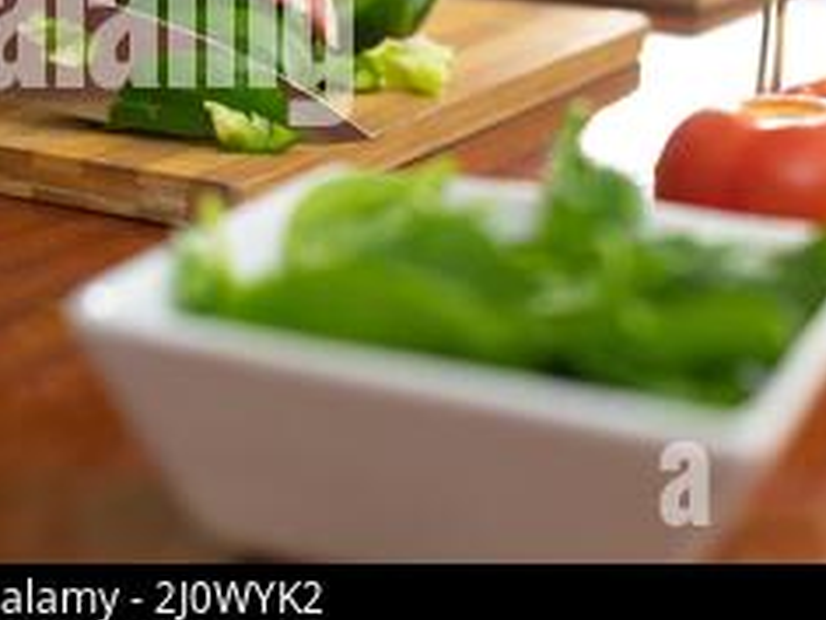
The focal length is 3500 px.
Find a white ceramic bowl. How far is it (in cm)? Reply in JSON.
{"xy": [439, 418], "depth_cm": 79.6}
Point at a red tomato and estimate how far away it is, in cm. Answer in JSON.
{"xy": [792, 166], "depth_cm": 101.0}
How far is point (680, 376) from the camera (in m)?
0.80
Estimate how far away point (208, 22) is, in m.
1.16
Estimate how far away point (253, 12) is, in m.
1.16
